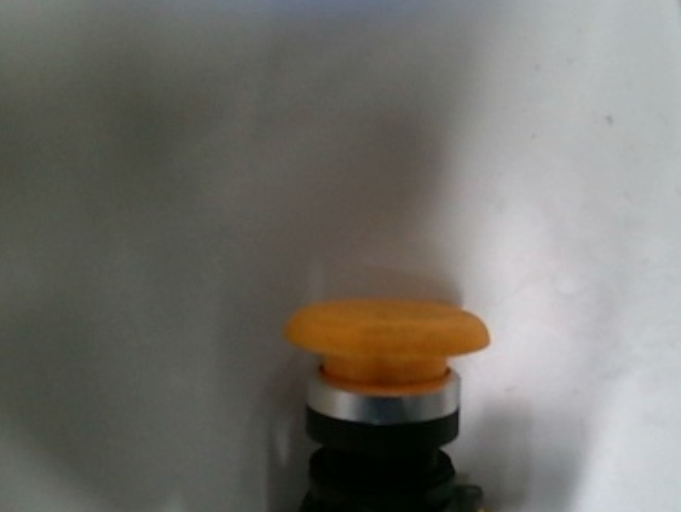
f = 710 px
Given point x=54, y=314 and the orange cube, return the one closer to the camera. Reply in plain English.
This image doesn't seem to have an orange cube in it.
Between the button at pixel x=387, y=413 and point x=516, y=212, what's the distance? Reply in plain English.
Measured point to point, the button at pixel x=387, y=413 and point x=516, y=212 are 2.2 inches apart.
